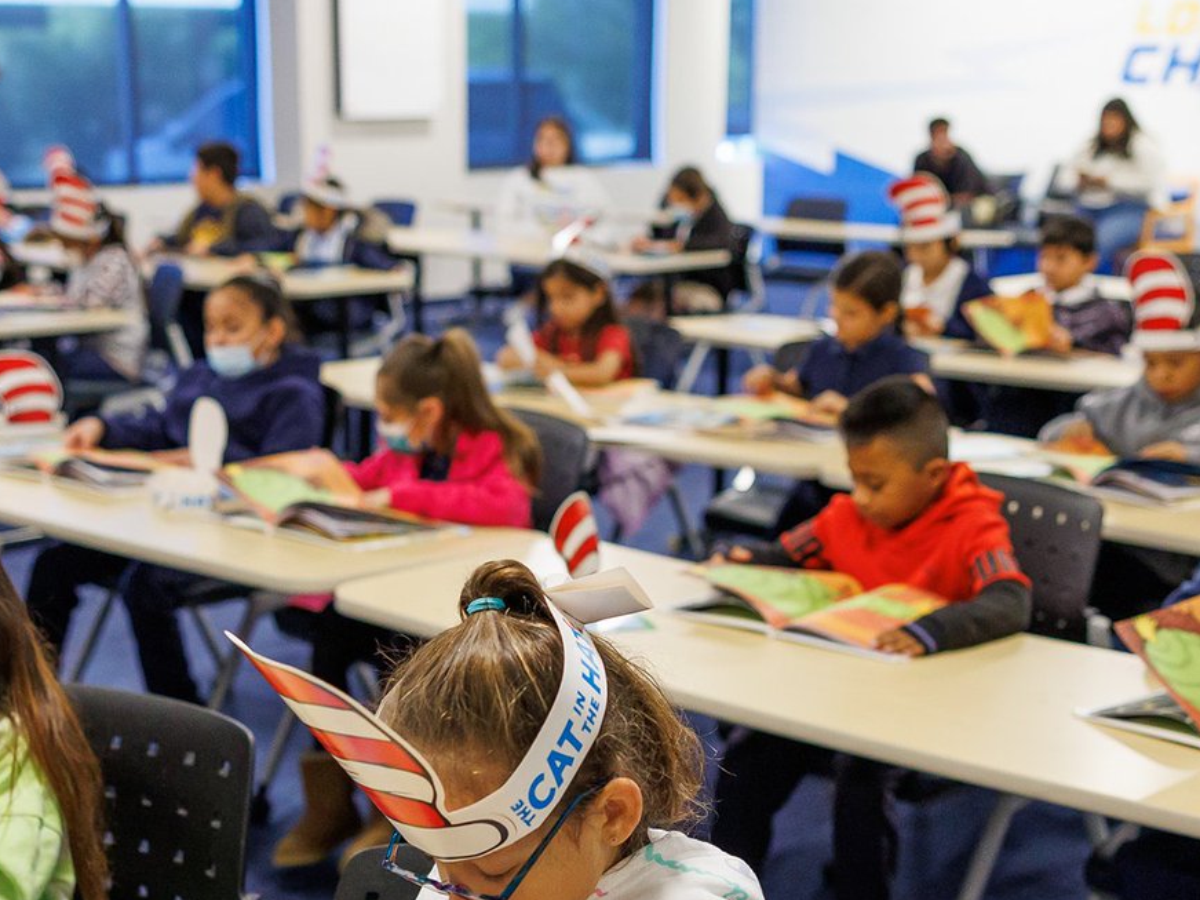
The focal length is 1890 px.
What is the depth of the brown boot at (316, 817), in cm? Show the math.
Edge pixels: (321, 750), (287, 870)
True size ≈ 23.8 cm
Size in pixels = √((321 − 287)² + (870 − 750)²) = 125 px
Depth = focal length × true size ÷ size in pixels = 1890 × 23.8 ÷ 125 = 359.9 cm
